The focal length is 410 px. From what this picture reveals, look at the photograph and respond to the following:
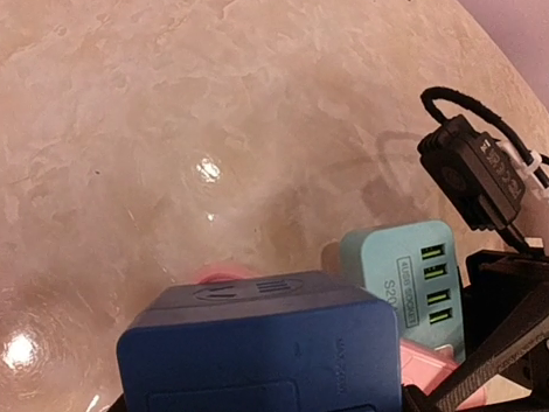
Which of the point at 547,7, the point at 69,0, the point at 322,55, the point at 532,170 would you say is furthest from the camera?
the point at 547,7

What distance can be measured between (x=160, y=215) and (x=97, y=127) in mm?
58

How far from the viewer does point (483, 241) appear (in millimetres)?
303

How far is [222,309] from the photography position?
86 millimetres

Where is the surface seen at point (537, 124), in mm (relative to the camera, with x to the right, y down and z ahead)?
(319, -98, 423)

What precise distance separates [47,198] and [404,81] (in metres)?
0.280

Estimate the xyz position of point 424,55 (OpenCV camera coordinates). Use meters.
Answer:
(0.140, -0.140, 0.351)

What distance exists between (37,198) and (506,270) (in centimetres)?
23.0

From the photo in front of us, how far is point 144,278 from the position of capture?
18.8 cm

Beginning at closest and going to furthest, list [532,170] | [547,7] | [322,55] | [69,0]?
[532,170], [69,0], [322,55], [547,7]

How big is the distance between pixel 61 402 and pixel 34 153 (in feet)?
0.395

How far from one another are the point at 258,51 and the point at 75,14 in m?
0.123

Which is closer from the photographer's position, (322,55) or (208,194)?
(208,194)

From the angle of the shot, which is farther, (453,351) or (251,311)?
(453,351)

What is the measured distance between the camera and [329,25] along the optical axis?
305 millimetres

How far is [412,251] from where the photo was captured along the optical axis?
7.10 inches

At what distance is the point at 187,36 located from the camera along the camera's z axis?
244mm

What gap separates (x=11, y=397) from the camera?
143 mm

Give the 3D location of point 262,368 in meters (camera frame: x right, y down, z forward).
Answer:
(-0.002, 0.032, 0.076)

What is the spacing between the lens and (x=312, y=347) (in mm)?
77

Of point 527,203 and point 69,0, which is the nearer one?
point 527,203

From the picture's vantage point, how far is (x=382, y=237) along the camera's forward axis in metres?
0.179

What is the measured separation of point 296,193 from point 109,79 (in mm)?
126
